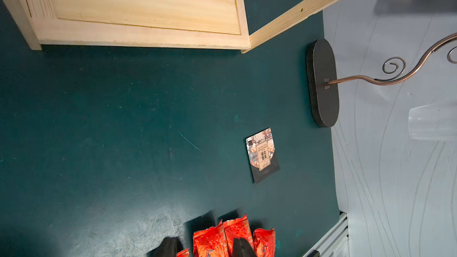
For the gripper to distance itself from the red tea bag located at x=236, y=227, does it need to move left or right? Left.
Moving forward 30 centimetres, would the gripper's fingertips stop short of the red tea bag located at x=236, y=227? No.
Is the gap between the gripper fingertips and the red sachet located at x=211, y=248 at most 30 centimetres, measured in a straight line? Yes.
